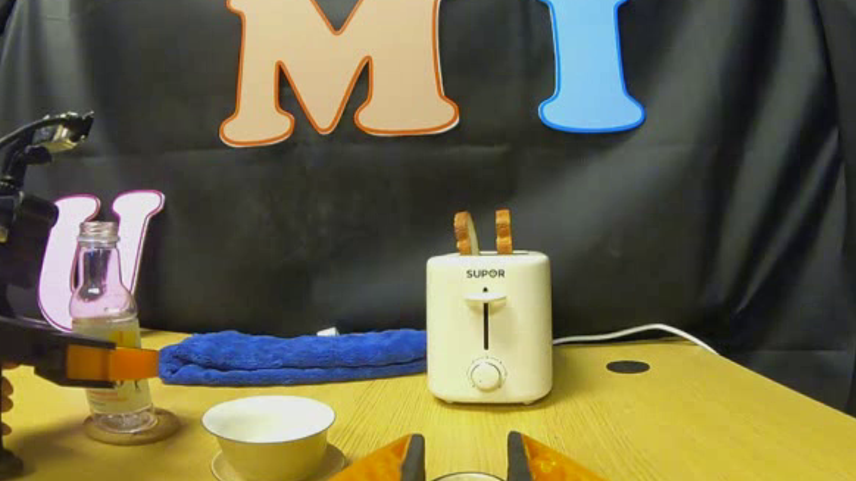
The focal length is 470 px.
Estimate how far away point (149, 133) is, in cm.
70.1
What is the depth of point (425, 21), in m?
0.690
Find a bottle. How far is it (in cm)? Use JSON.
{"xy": [100, 296], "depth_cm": 29.9}
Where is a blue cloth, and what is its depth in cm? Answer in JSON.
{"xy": [218, 359], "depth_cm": 50.2}
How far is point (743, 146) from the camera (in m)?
0.635
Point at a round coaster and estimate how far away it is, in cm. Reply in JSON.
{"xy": [166, 425], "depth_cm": 33.2}
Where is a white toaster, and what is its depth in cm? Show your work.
Location: (487, 289)
Edges: (427, 318), (550, 318)
Size in pixels = 550 - 427 = 123 px
Actual size ≈ 12.5 cm
Depth = focal length · actual size / size in pixels = 470 · 12.5 / 123 = 47.8 cm
